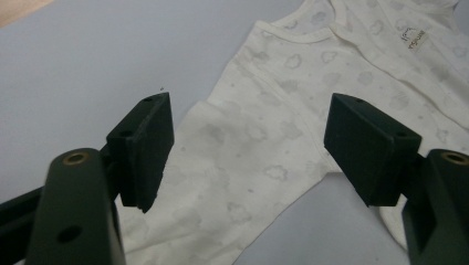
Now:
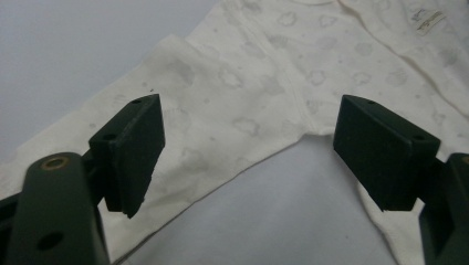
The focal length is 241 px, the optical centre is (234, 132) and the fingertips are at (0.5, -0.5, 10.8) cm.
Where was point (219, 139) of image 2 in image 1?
[256, 189]
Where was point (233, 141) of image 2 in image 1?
[268, 189]
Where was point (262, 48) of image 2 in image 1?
[276, 95]
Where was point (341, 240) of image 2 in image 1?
[372, 262]
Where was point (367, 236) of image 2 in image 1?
[395, 256]
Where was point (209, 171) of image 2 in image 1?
[253, 220]
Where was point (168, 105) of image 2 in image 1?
[207, 164]
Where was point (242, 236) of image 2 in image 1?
out of view
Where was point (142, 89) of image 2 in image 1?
[183, 153]
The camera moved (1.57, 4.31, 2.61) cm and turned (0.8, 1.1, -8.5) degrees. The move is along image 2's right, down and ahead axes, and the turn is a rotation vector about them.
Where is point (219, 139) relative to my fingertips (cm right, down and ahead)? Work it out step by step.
Match in image 1: (256, 189)
Lens distortion: small
With the camera's turn undone = (256, 189) rotated by (-0.8, -1.1, 8.5) degrees = (242, 195)
Shift in y = 195 - 139 = 56 px
Pixels from centre = 195 - 132 = 63 px
Depth = (focal length * move down - pixels from centre * move ahead) / shift = (241 * 4.31 - 63 * 2.61) / 56 = (1038.71 - 164.43) / 56 = 874.28 / 56 = 15.6 cm
Right of the camera = (x - centre x) * depth / focal length = (219 - 234) * 15.6 / 241 = -1.0 cm
Down from the camera = (y - centre y) * depth / focal length = (139 - 132) * 15.6 / 241 = 0.5 cm
Offset = (right, down, depth) - fingertips = (-1.0, 0.5, 15.6) - (0.5, -0.5, 10.8) = (-1.5, 1.0, 4.8) cm
Between the fingers? no
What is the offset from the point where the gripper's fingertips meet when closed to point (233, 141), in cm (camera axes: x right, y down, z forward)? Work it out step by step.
Match in image 1: (268, 189)
Lens distortion: small
With the camera's turn undone = (268, 189) rotated by (-0.8, -1.1, 8.5) degrees = (254, 196)
Shift in y = 196 - 141 = 55 px
Pixels from centre = 196 - 132 = 64 px
Depth = (focal length * move down - pixels from centre * move ahead) / shift = (241 * 4.31 - 64 * 2.61) / 55 = (1038.71 - 167.04) / 55 = 871.67 / 55 = 15.8 cm
Right of the camera = (x - centre x) * depth / focal length = (233 - 234) * 15.8 / 241 = -0.1 cm
Down from the camera = (y - centre y) * depth / focal length = (141 - 132) * 15.8 / 241 = 0.6 cm
Offset = (right, down, depth) - fingertips = (-0.1, 0.6, 15.8) - (0.5, -0.5, 10.8) = (-0.6, 1.1, 5.0) cm
Between the fingers? no
